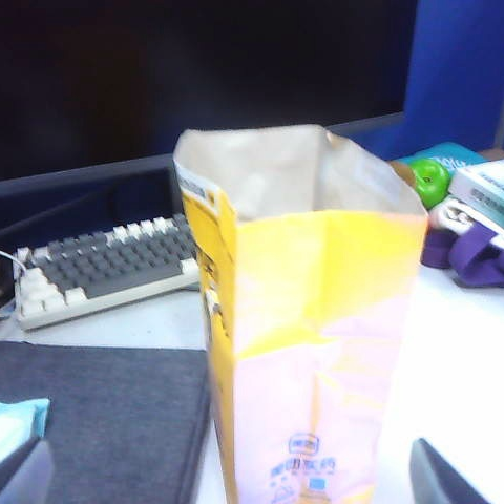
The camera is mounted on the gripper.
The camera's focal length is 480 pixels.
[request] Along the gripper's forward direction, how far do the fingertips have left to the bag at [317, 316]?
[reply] Close to 13.9 cm.
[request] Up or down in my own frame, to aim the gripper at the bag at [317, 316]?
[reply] Shift down.
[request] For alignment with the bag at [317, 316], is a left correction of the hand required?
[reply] No.
